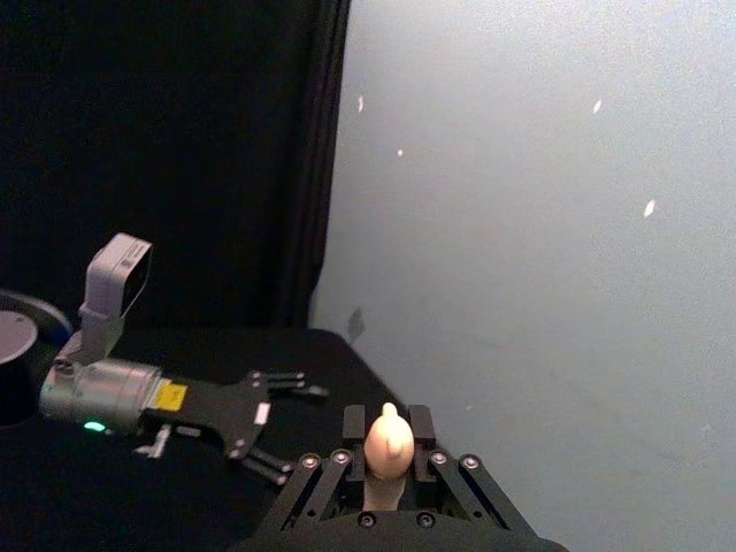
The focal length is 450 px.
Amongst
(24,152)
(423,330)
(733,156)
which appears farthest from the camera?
(24,152)

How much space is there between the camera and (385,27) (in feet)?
2.594

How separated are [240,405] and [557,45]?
470mm

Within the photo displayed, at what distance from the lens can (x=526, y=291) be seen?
1.634 ft

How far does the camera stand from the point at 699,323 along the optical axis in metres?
0.343

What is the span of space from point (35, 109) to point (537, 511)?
93.9cm

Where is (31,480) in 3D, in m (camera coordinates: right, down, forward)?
(-0.320, 0.196, 0.430)

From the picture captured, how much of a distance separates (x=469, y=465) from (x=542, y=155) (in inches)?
16.65

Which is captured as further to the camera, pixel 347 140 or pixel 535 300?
pixel 347 140

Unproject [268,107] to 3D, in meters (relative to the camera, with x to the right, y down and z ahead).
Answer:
(-0.198, -0.345, 0.922)

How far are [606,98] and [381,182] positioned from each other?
42.8cm

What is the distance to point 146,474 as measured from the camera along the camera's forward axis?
18.40 inches

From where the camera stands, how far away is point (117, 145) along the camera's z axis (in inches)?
32.14

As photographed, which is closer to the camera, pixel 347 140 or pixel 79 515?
pixel 79 515

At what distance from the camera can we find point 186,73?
0.835 meters

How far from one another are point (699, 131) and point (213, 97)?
0.794 m

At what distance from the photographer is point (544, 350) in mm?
474

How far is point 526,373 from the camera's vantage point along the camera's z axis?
1.627 feet

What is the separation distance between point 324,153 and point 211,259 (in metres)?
0.330

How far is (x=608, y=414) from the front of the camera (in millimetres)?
407

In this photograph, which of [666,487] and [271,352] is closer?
[666,487]

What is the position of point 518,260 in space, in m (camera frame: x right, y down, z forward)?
(0.172, -0.018, 0.509)

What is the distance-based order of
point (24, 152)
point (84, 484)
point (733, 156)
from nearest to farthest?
point (733, 156), point (84, 484), point (24, 152)
